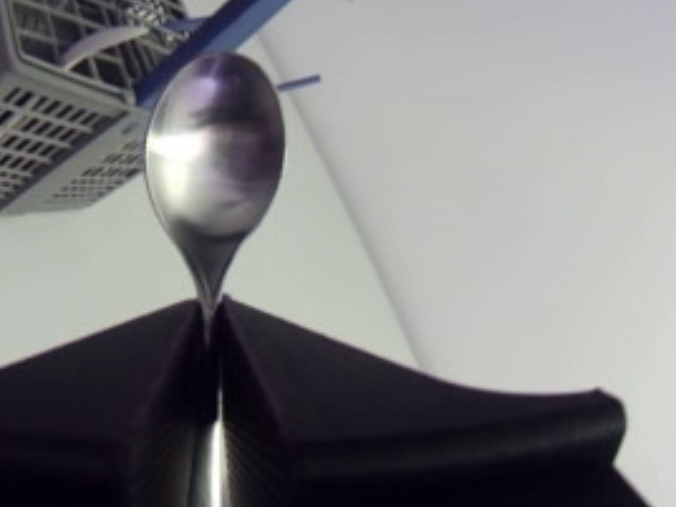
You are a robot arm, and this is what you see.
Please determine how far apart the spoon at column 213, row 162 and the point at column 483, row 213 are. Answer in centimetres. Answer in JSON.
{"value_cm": 69.2}
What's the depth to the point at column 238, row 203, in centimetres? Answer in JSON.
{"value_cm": 10.3}
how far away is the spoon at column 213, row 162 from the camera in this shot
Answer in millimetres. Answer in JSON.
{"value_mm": 100}
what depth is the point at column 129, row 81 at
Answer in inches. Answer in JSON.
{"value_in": 8.8}
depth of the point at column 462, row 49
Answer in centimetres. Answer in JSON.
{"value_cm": 72.4}
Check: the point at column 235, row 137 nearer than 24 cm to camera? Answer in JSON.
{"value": true}
